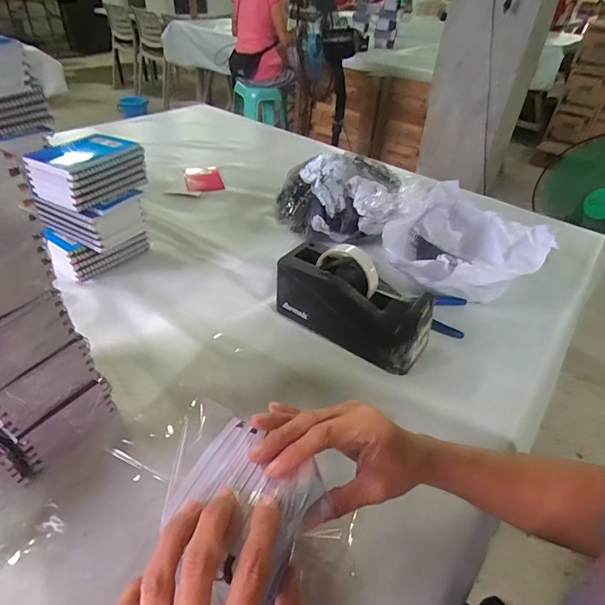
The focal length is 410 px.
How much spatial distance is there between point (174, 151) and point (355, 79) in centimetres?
127.1

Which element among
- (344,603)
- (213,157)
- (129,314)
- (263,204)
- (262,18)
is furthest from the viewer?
(262,18)

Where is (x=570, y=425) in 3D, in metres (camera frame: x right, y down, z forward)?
(0.909, 0.418, 1.389)

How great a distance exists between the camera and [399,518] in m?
0.37

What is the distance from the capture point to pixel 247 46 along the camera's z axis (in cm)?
221.4

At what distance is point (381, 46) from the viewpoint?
2346 mm

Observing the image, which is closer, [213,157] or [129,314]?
[129,314]

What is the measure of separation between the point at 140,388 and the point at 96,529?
0.15 meters

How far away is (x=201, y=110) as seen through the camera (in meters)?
1.20

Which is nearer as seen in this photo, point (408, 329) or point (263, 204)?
point (408, 329)

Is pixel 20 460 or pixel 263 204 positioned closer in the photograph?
pixel 20 460

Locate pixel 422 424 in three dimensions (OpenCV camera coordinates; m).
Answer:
(0.134, 0.137, 0.459)

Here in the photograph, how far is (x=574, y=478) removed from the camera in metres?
0.34

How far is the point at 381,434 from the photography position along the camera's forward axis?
0.29 meters

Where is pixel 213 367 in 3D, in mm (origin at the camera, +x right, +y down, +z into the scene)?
(-110, 80, 502)

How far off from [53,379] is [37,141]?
430 millimetres

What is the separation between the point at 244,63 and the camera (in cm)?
226.6

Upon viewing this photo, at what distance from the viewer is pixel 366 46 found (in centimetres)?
235.4

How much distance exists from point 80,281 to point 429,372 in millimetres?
507

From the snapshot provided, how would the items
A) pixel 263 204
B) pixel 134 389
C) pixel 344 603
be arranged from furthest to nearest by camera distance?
1. pixel 263 204
2. pixel 134 389
3. pixel 344 603

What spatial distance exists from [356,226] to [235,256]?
21.0cm

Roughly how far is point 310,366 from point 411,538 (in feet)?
0.70

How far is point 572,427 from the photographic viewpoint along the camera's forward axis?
138.5 centimetres
